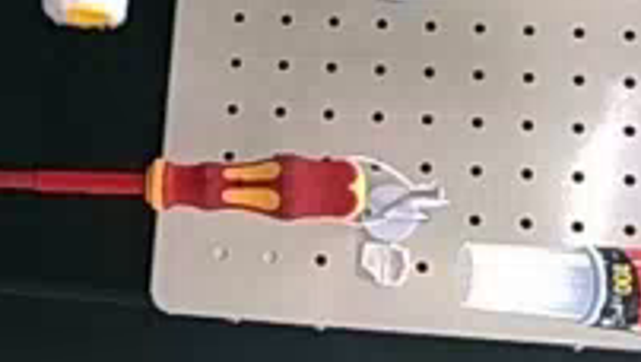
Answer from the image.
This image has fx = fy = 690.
Which is further into the scene, the surface at <163, 36> or the surface at <306, 188>?
the surface at <163, 36>
Can you tell how far the surface at <42, 242> is from the camera (cm)?
approximately 42.7 cm
Distance of the surface at <610, 128> from camera < 30 cm?
no
camera to the surface at <236, 144> distance pls
(in cm)
approximately 41.5 cm
Tell me how far into the scene the surface at <264, 246> sits, measured from the camera. (in cm)
approximately 40.6 cm
From this vantage point, how far off is the surface at <255, 150> (cm)?
approximately 41.5 cm
how far is the surface at <236, 144> from the surface at <306, 188> in real life
(in cm)
approximately 11.3 cm
